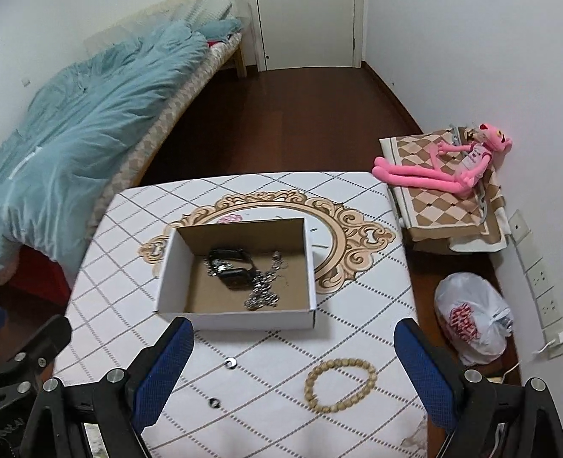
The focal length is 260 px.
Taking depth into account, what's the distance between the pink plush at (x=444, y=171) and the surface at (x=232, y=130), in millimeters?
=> 1143 mm
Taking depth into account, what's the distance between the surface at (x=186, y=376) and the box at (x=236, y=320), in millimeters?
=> 111 mm
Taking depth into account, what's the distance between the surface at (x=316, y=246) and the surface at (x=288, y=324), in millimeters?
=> 132 mm
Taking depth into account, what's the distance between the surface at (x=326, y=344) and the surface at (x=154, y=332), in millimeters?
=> 233 mm
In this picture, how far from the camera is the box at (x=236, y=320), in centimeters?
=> 26.8 cm
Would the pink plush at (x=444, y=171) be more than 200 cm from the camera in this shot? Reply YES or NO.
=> NO
